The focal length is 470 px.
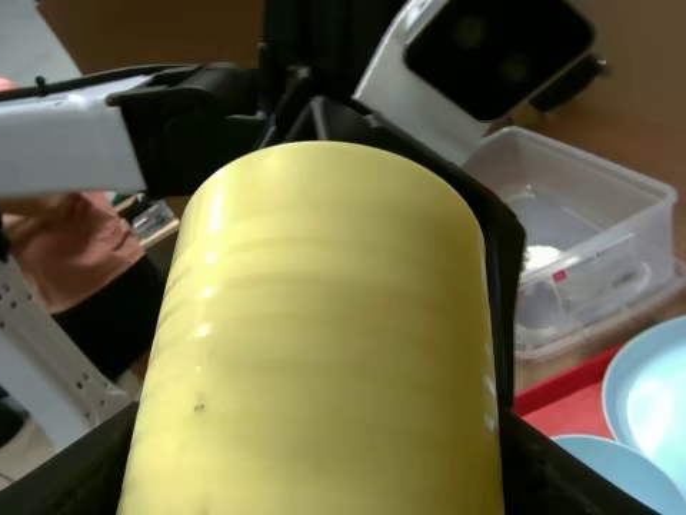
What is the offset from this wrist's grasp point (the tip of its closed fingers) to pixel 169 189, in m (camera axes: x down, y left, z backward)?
(-0.070, 0.086, -0.145)

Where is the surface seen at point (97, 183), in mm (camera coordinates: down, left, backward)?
(-40, 134, -244)

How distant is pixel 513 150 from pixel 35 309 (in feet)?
2.106

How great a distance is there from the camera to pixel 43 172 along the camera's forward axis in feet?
0.810

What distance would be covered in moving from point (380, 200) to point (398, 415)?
1.38 inches

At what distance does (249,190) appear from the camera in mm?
83

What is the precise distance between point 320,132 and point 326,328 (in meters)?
0.078

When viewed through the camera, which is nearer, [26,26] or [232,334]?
[232,334]

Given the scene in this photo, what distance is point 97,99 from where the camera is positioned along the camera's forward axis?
220mm

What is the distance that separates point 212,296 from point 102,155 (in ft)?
0.655

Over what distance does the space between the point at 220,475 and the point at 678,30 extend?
72.6cm

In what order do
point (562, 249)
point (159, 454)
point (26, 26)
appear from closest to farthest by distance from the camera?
point (159, 454)
point (562, 249)
point (26, 26)

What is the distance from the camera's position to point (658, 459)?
0.355 meters

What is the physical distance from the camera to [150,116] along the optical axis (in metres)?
0.220

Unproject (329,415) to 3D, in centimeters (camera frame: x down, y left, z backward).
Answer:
(2.2, 0.2, -6.4)

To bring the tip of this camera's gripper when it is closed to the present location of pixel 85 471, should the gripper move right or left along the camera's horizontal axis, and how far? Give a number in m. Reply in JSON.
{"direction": "left", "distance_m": 0.031}

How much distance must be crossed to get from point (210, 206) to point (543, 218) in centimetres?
63.5

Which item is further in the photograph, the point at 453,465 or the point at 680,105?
the point at 680,105

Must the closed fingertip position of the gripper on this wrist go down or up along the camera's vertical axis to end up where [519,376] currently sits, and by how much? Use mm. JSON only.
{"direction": "down", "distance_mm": 84}

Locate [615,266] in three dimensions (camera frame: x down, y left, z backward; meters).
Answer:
(0.009, -0.253, -0.445)

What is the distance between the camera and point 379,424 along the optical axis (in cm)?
6.5

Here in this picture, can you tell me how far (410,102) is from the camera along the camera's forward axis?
0.566 ft

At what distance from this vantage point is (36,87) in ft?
0.801

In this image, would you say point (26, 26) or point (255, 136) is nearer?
point (255, 136)

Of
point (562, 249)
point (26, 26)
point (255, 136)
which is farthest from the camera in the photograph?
point (26, 26)

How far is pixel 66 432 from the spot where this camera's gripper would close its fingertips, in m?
0.387

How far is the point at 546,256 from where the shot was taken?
1.867ft
